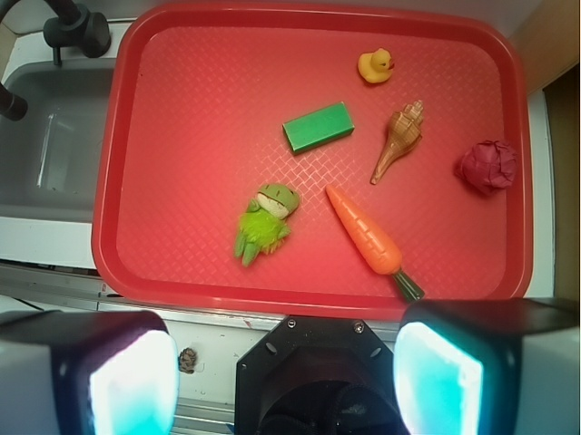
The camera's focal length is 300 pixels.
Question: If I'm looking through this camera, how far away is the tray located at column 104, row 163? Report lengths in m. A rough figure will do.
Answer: approximately 0.28 metres

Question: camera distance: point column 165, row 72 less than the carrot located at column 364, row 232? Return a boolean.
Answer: false

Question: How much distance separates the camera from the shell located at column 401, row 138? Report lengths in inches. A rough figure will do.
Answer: approximately 10 inches

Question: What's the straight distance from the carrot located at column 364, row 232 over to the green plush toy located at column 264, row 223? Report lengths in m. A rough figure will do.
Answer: approximately 0.09 metres

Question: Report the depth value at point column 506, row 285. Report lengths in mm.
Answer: approximately 261 millimetres

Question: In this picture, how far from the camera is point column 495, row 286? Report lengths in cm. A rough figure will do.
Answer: approximately 27 centimetres

